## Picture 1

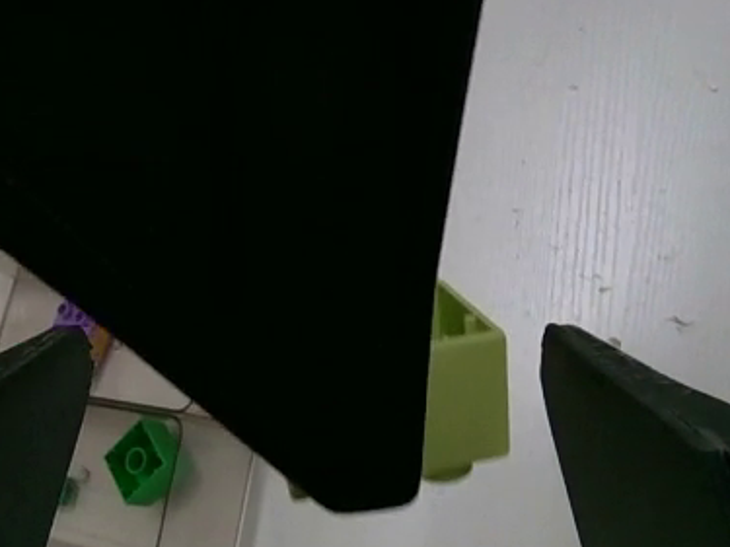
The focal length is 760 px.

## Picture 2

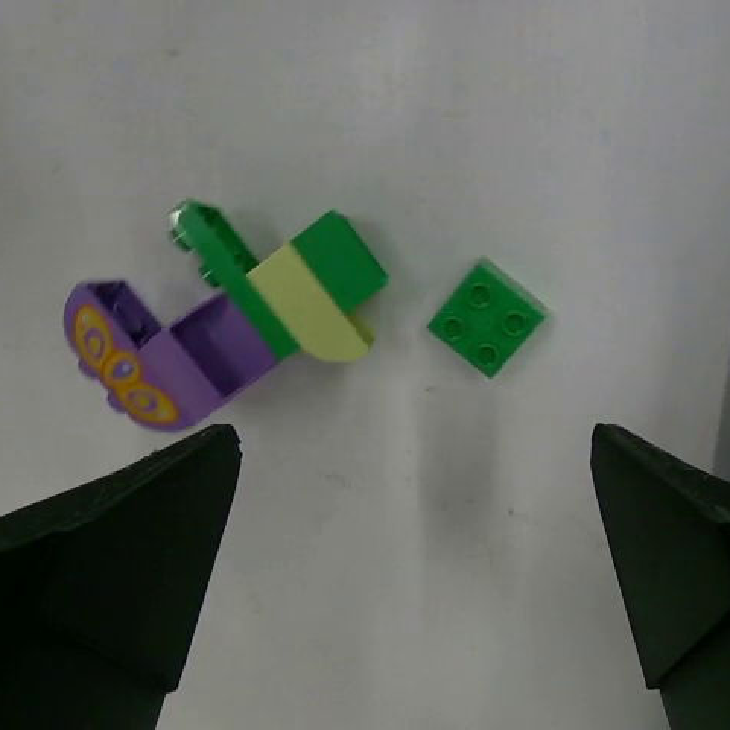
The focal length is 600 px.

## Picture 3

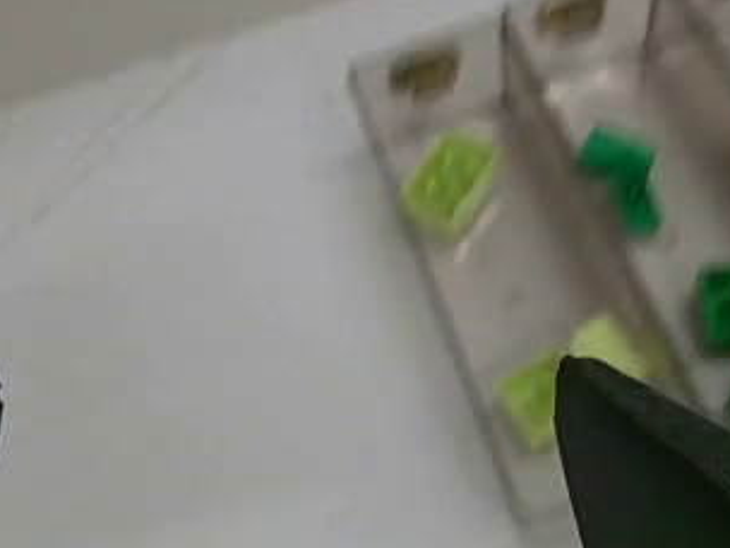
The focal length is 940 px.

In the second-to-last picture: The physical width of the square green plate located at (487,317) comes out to 0.032 metres.
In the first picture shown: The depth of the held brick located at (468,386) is 0.105 metres.
